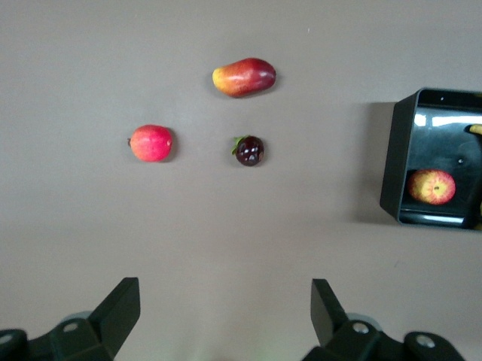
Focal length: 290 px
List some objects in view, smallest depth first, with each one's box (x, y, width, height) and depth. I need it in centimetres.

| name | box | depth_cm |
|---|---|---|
| red yellow apple | [212, 58, 64, 39] | 54.1 |
| red yellow apple | [407, 168, 49, 37] | 54.3 |
| red yellow apple | [129, 124, 43, 38] | 55.7 |
| black plastic bin | [380, 88, 102, 141] | 59.0 |

